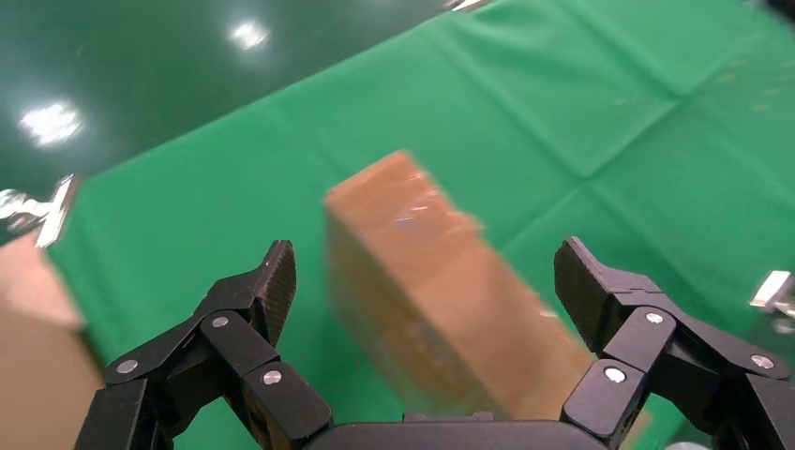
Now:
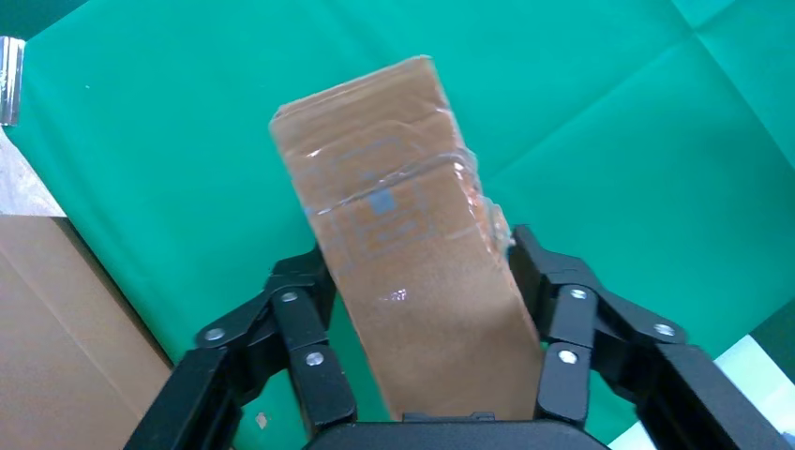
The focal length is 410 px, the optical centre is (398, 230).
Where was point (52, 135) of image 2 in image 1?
[97, 258]
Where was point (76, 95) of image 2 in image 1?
[125, 227]
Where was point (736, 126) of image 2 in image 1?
[634, 242]
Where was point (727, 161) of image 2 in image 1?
[635, 267]
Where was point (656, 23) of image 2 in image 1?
[560, 175]
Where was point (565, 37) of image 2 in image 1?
[499, 184]
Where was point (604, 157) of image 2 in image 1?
[543, 267]
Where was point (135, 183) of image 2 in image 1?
[161, 296]
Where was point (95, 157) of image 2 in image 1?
[130, 276]
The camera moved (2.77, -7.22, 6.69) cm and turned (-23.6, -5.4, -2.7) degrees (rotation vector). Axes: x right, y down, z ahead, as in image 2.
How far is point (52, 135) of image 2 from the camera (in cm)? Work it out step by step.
In image 1: (97, 258)
Lens distortion: small
With the camera's turn undone = (97, 258) rotated by (23.6, 5.4, 2.7) degrees = (139, 73)
Parallax in x = 139 − 52 = 87 px
Pixels from centre = 139 − 398 = -259 px
Depth = (focal length × move right − pixels from centre × move ahead) ÷ parallax = (410 × 2.77 − (-259) × 6.69) ÷ 87 = (1135.7 − (-1732.71)) ÷ 87 = 2868.41 ÷ 87 = 33.0 cm
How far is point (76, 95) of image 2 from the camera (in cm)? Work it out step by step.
In image 1: (125, 227)
Lens distortion: small
With the camera's turn undone = (125, 227) rotated by (23.6, 5.4, 2.7) degrees = (159, 40)
Parallax in x = 159 − 76 = 83 px
Pixels from centre = 159 − 398 = -239 px
Depth = (focal length × move right − pixels from centre × move ahead) ÷ parallax = (410 × 2.77 − (-239) × 6.69) ÷ 83 = (1135.7 − (-1598.91)) ÷ 83 = 2734.61 ÷ 83 = 32.9 cm
